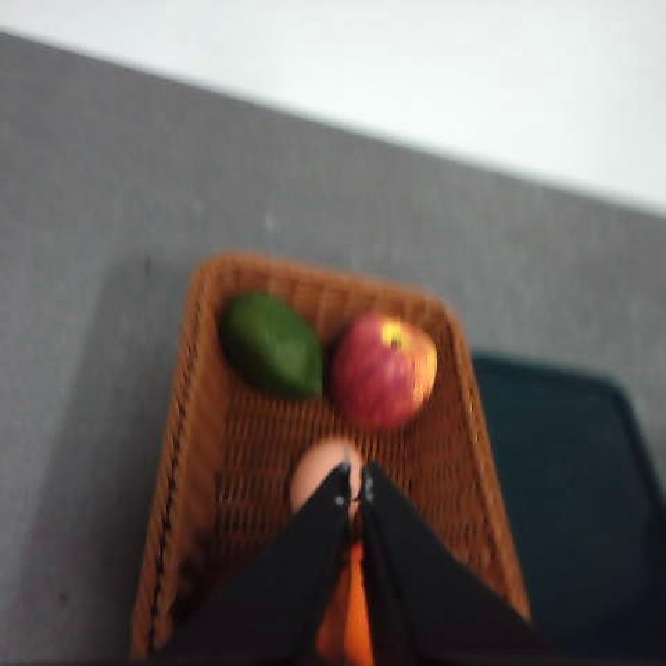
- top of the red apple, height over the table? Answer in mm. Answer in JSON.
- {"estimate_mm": 83}
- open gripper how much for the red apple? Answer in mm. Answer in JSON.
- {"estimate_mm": 68}
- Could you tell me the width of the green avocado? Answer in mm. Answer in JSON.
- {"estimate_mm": 65}
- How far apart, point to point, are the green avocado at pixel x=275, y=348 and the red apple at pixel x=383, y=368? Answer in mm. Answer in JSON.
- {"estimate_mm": 70}
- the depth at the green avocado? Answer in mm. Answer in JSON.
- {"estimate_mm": 403}
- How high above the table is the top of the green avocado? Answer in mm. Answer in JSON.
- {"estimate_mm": 67}
